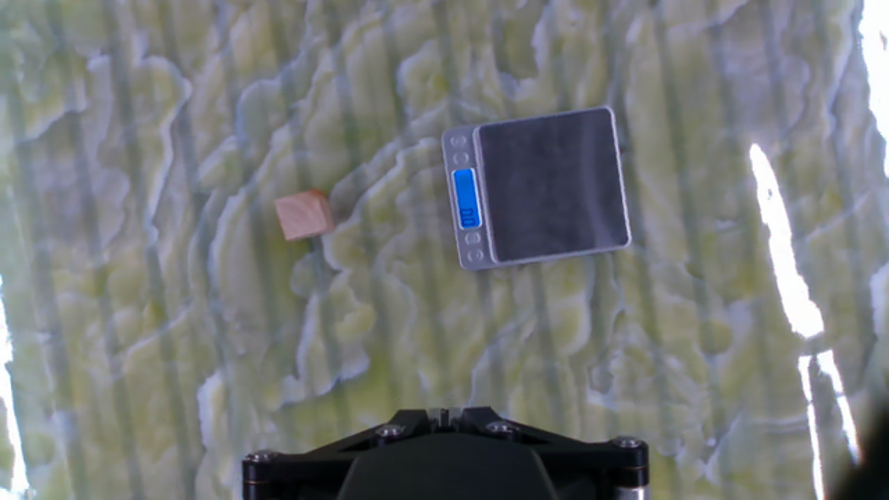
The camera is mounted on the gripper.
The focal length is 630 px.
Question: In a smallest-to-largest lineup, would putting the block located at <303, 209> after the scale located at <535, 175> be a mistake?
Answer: yes

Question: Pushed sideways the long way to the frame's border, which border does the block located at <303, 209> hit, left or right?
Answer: right

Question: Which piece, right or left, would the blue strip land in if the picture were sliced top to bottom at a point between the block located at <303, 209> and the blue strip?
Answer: right

